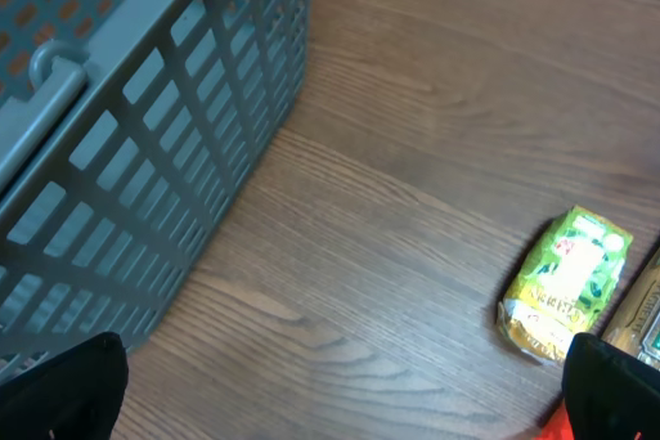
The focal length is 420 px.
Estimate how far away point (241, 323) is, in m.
0.38
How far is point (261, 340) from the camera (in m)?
0.37
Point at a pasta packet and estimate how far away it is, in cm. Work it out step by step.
Position in the image: (555, 302)
Edges: (524, 352), (603, 219)
Apparent size = sqrt((603 - 524)^2 + (352 - 219)^2) = 155 px
Actual size ≈ 13.7 cm
Depth = focal length * actual size / apparent size = 420 * 13.7 / 155 = 37.1 cm
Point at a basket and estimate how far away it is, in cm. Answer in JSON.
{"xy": [80, 200], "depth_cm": 18.8}
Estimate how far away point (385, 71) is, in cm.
47.2
